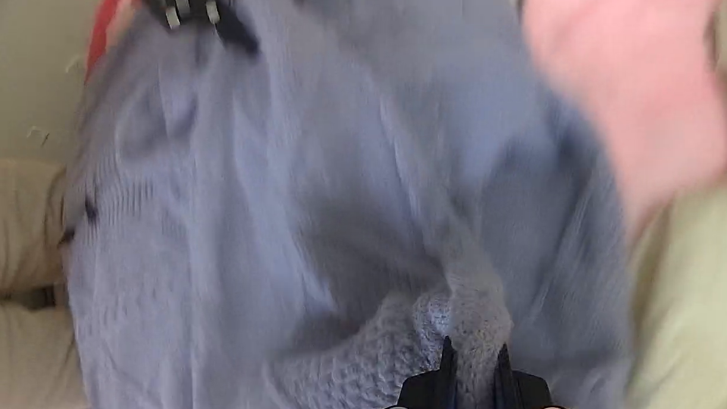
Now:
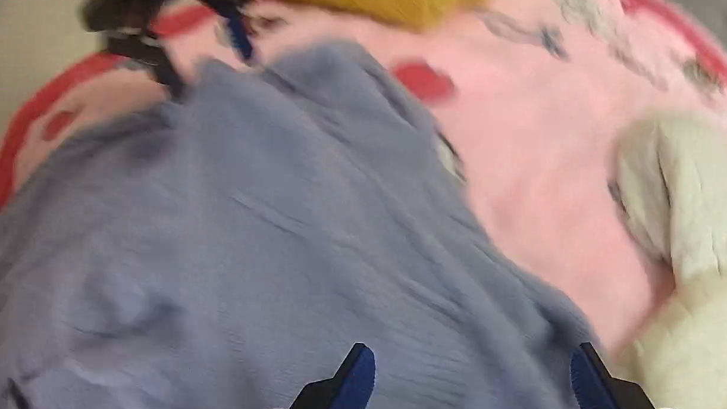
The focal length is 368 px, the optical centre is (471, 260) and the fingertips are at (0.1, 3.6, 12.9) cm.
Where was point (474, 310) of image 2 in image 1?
[452, 110]
